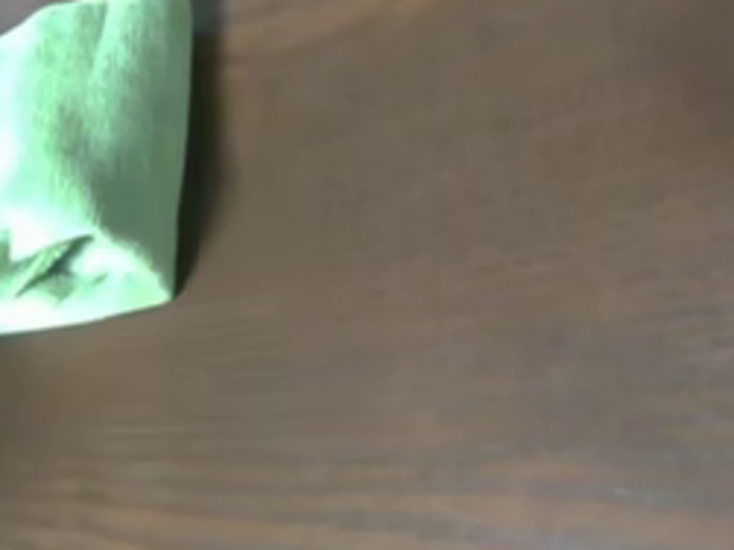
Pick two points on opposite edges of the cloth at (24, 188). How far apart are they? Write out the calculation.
True size ~ 12.8 cm
Endpoints: (13, 332), (39, 11)
Apparent size = sqrt((39 - 13)**2 + (332 - 11)**2) = 322 px
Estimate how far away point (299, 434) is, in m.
0.299
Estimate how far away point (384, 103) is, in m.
0.314
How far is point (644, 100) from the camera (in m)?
0.257
